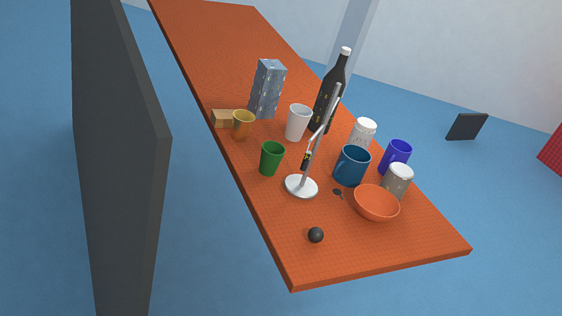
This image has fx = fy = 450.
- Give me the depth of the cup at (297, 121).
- 1.39 m
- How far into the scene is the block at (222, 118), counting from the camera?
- 1.38 m
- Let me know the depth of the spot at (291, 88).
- 1.75 m
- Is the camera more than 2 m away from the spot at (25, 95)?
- yes
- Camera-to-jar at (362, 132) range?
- 1.39 m
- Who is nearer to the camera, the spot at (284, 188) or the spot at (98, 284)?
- the spot at (284, 188)
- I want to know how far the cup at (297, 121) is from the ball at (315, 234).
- 0.43 m
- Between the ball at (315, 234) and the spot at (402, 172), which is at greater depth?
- the spot at (402, 172)
